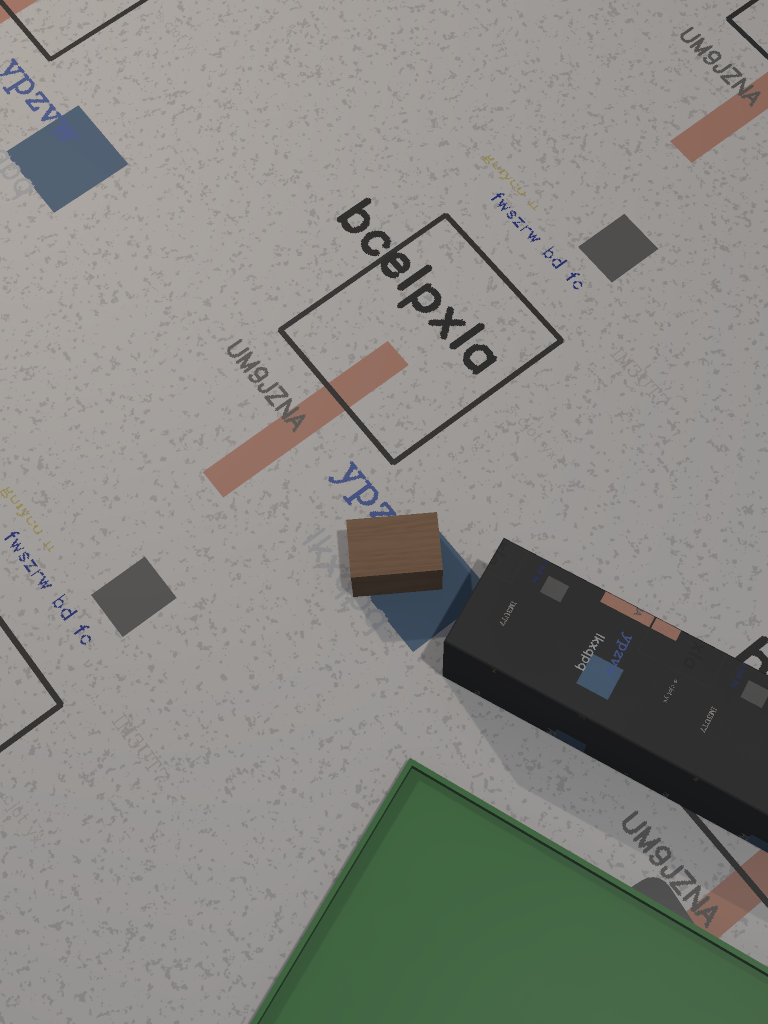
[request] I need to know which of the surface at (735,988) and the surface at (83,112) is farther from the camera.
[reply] surface at (83,112)
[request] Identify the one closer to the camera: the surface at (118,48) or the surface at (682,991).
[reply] surface at (682,991)
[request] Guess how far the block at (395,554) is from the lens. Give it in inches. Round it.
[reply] 35
